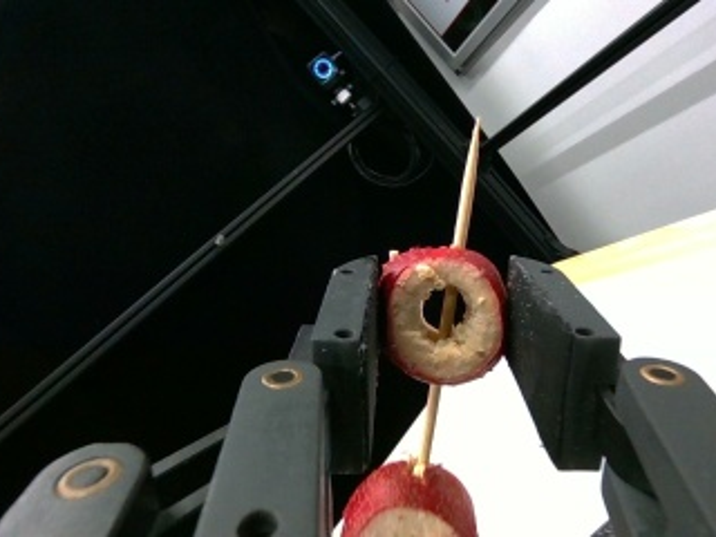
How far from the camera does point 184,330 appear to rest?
125.8 cm

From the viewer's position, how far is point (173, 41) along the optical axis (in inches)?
53.73

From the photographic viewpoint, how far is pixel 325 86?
1543 mm

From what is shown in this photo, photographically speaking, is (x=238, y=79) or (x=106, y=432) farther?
(x=238, y=79)

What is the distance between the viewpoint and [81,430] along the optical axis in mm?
1148

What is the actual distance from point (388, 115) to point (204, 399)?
1.008 meters

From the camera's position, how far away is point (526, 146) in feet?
5.644

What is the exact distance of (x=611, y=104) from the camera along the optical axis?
142.4 cm

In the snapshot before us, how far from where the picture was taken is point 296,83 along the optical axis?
1497mm

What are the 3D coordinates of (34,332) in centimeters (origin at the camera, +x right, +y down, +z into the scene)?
(-72.2, 14.3, 116.0)

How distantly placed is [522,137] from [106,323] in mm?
1429

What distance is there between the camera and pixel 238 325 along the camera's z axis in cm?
131.6

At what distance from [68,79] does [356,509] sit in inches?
56.83

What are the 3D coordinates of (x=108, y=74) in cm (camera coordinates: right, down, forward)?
(-62.9, -49.2, 129.2)

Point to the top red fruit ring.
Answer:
(444, 316)

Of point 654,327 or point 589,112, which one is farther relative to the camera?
point 589,112

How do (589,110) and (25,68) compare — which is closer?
(25,68)

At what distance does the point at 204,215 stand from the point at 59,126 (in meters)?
0.385
